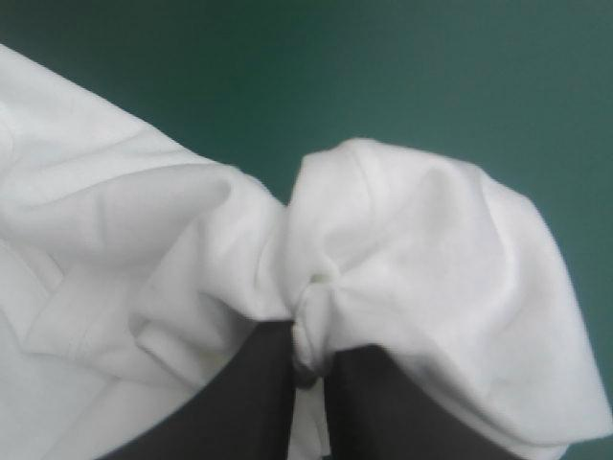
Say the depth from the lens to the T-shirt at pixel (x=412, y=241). 10.1 cm
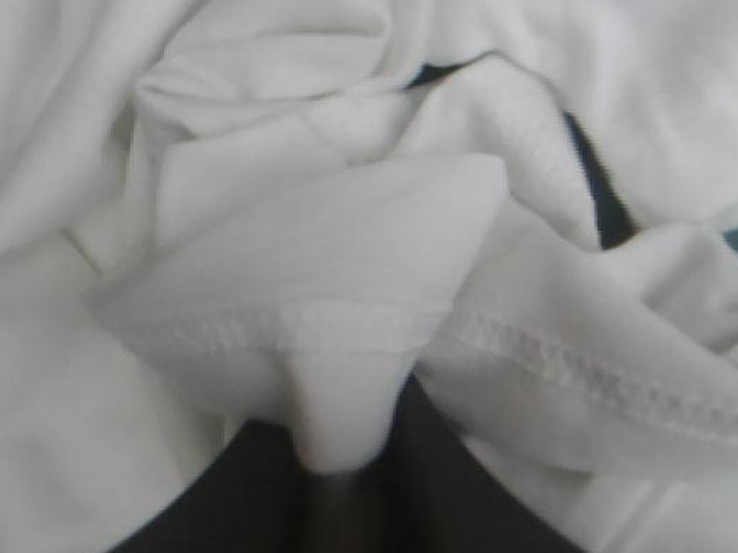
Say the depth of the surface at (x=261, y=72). 13.1 cm
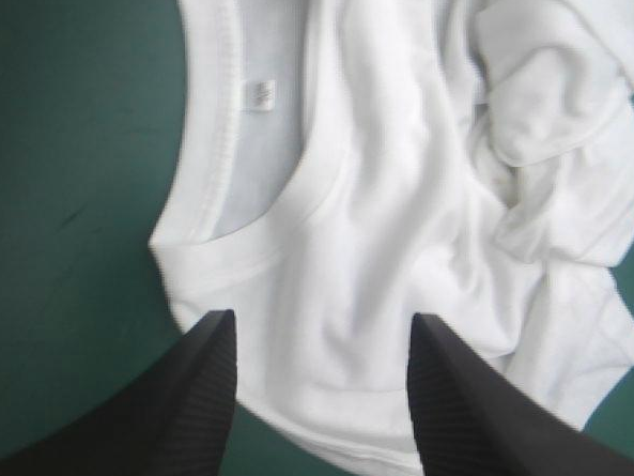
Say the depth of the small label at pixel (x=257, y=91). 25.0 cm
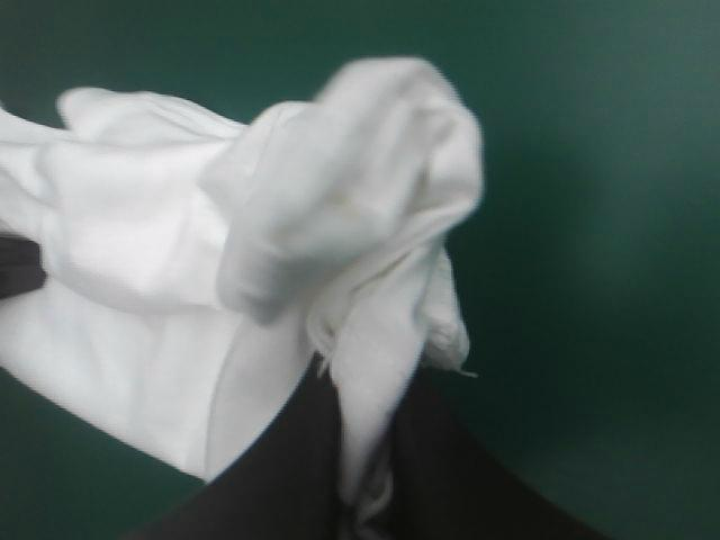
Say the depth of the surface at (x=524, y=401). 16.1 cm
